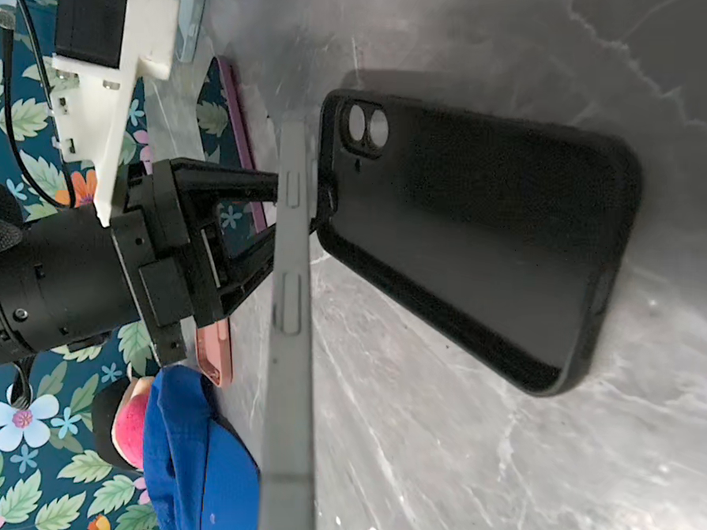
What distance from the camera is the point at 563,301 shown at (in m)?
0.16

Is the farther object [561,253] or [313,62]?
[313,62]

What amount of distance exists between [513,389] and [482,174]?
0.07 metres

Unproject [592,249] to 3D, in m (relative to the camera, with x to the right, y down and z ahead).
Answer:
(0.063, -0.004, 0.154)

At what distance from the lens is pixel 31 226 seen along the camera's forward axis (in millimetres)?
212

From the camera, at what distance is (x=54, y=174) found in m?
0.66

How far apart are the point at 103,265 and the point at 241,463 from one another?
0.815 feet

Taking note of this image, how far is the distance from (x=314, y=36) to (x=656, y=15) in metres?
0.17

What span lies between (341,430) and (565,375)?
15.0 cm

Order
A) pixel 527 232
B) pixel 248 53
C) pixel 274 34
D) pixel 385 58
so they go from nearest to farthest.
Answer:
1. pixel 527 232
2. pixel 385 58
3. pixel 274 34
4. pixel 248 53

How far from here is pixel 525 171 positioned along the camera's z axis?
169mm

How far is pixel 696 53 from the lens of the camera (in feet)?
0.44

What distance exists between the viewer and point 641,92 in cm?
14.6

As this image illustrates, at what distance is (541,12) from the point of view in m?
0.17

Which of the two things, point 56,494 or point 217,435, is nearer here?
point 217,435

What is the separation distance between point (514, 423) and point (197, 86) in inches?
15.01

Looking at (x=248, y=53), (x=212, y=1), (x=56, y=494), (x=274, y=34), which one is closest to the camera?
(x=274, y=34)

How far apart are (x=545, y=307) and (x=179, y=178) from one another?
0.467 feet

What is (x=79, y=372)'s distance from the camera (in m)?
0.69

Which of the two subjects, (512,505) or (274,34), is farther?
(274,34)

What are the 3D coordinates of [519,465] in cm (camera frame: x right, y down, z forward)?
(5.4, 6.3, 18.7)

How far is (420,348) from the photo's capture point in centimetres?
22.5

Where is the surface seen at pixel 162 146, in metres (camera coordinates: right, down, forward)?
(-0.216, -0.126, 0.577)
